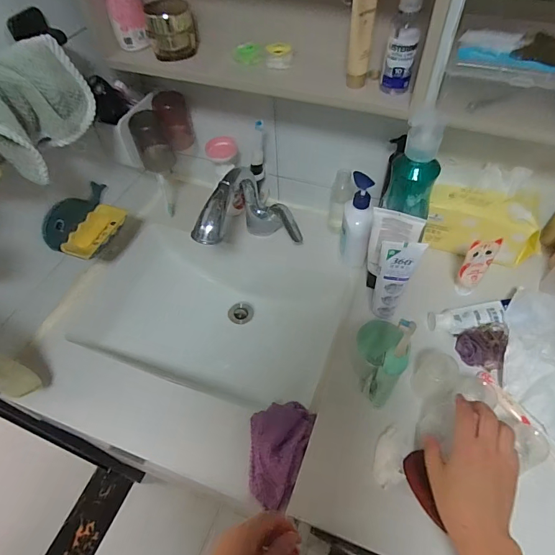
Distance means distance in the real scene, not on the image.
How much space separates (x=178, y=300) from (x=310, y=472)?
0.500 m

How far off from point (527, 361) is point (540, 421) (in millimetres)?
77

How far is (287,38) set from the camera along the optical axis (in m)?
0.567

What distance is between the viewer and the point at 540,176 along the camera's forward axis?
0.622 meters

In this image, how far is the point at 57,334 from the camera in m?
0.724

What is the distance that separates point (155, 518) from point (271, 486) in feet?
2.742

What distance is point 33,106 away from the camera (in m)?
0.491

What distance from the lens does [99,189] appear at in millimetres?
718

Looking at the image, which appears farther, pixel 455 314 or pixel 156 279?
pixel 156 279

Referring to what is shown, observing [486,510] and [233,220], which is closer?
[486,510]

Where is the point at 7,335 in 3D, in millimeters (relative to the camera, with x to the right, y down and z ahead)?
(-429, 92, 636)

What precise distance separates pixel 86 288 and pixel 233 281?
11.66 inches

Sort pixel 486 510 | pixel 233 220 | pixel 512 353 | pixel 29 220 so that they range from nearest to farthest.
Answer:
pixel 486 510 → pixel 512 353 → pixel 29 220 → pixel 233 220

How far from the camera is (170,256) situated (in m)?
0.859

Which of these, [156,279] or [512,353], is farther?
[156,279]

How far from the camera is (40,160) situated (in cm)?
50.4

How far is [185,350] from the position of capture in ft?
3.030

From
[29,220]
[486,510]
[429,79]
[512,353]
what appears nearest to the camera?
[486,510]

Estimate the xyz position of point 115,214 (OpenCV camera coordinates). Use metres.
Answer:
(-0.301, -0.117, 0.734)

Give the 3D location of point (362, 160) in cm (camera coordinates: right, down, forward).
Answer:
(15.8, -22.1, 73.1)

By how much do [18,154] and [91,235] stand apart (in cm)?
21.7

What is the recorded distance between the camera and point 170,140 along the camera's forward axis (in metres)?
0.720

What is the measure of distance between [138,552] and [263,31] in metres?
1.321
